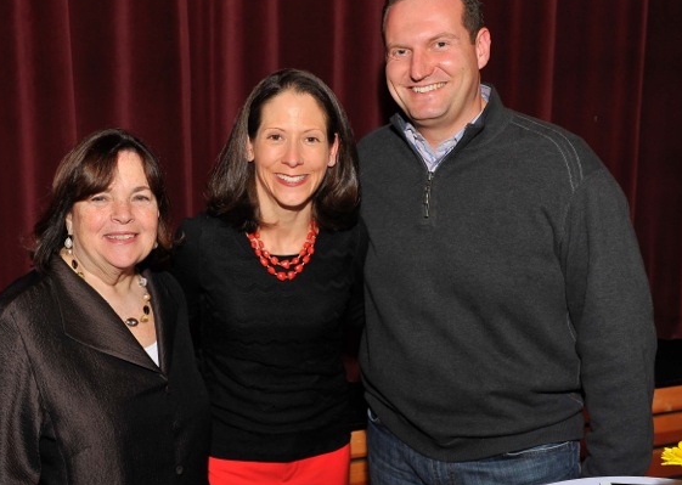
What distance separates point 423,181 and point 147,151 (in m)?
0.60

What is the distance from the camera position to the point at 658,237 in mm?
3537

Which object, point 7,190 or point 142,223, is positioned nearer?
point 142,223

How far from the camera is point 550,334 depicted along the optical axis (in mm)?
1694

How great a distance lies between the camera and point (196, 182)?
8.78 ft

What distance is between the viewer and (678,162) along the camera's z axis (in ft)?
11.6

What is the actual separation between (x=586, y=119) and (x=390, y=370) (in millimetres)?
1895

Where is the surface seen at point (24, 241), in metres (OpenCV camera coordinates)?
(-0.96, 0.00, 2.41)

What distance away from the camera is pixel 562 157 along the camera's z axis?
1.66 meters

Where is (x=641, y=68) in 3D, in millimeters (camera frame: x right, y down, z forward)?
(1214, -703, 3322)

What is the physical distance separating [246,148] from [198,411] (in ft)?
2.03

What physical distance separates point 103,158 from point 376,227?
25.5 inches

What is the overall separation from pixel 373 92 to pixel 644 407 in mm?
1583

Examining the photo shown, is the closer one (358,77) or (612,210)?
(612,210)

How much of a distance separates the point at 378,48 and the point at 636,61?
1156 mm

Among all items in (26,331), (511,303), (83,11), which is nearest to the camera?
(26,331)

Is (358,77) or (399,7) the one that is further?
(358,77)

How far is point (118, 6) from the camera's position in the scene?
2.46 metres

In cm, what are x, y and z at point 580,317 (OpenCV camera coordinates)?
(49, 16, 167)

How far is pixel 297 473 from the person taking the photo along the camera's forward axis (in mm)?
1817

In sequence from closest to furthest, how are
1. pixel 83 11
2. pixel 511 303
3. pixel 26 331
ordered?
pixel 26 331
pixel 511 303
pixel 83 11

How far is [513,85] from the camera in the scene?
10.1 ft

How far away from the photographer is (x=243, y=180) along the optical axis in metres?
1.86
